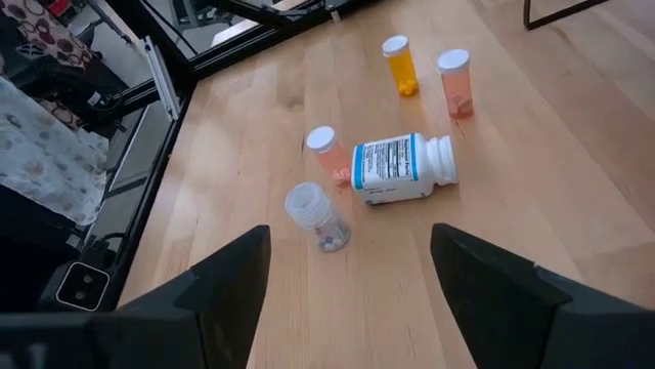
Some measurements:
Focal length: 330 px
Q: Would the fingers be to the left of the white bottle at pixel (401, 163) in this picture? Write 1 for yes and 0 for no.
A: 1
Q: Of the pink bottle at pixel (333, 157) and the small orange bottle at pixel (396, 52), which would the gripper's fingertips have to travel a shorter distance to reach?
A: pink bottle
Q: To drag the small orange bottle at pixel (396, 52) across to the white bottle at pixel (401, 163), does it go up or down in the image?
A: down
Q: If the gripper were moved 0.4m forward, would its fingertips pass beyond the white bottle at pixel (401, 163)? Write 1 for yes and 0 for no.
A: 1
